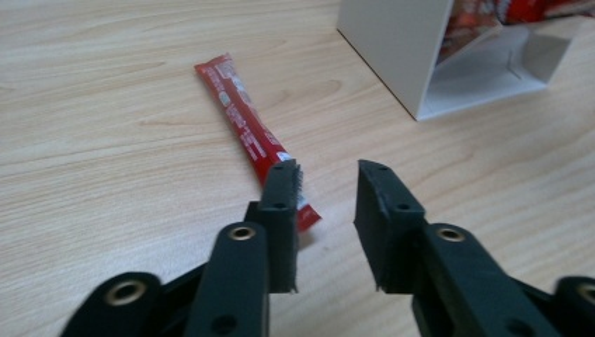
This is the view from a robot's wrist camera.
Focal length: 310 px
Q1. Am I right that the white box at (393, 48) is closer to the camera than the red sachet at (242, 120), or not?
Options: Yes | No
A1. No

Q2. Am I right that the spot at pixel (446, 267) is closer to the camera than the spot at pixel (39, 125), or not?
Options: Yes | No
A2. Yes

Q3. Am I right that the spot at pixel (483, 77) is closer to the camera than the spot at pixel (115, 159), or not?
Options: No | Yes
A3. No

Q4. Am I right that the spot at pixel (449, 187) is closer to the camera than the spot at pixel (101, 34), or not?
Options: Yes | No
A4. Yes

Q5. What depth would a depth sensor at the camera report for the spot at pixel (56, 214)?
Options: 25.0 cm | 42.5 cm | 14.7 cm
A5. 14.7 cm

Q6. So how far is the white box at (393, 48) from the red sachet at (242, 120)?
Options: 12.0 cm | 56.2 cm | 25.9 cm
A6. 12.0 cm

